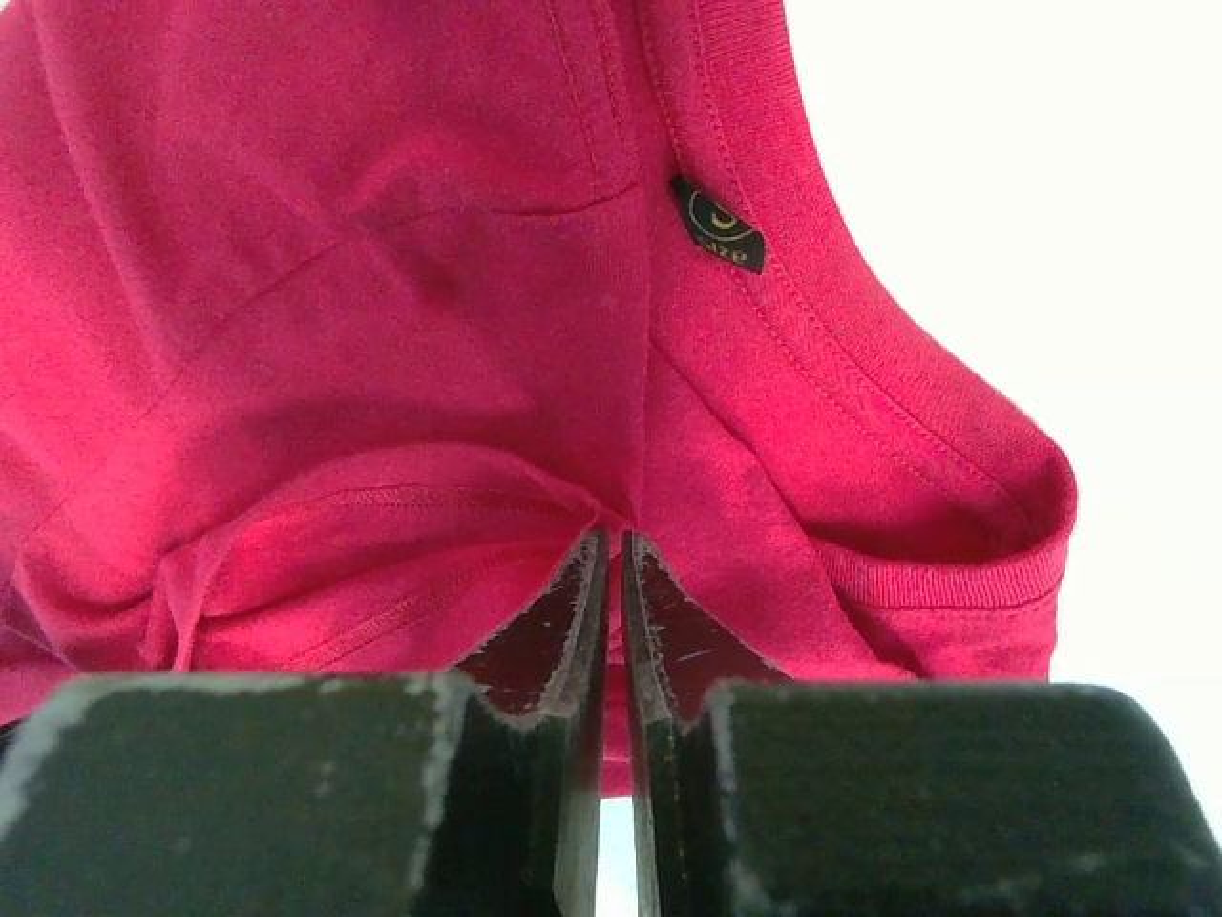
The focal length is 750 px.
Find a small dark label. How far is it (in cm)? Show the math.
Location: (718, 226)
Opposite edges: (677, 200), (763, 264)
Apparent span = sqrt((763 - 677)^2 + (264 - 200)^2) = 107 px
True span: about 1.9 cm
Depth = focal length * true span / apparent span = 750 * 1.9 / 107 = 13.3 cm
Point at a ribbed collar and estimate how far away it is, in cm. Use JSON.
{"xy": [940, 398], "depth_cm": 15.0}
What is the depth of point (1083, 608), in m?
0.17
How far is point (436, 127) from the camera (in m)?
0.13
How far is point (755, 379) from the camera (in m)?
0.15
